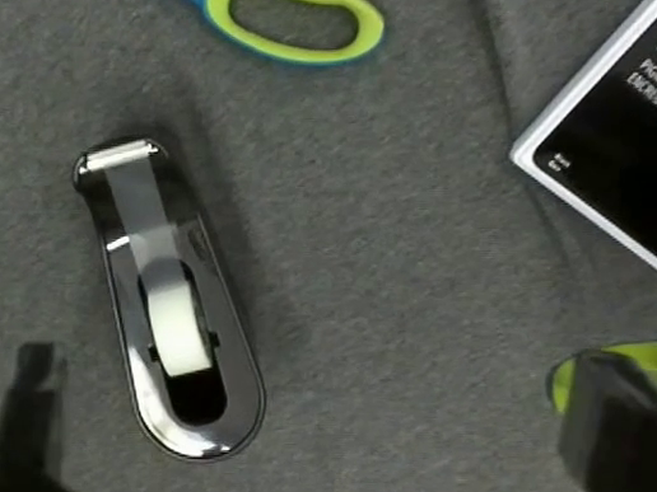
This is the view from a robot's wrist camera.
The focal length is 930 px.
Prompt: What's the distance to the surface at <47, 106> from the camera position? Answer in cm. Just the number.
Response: 42.6

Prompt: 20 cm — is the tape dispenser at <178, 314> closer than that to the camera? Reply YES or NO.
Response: NO

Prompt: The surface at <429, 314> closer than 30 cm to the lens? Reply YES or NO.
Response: NO

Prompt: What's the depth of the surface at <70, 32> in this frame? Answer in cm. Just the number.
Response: 41.4

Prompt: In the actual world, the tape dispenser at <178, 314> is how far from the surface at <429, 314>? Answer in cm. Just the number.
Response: 14.2

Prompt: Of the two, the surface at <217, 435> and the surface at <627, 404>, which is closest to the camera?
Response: surface at <627, 404>

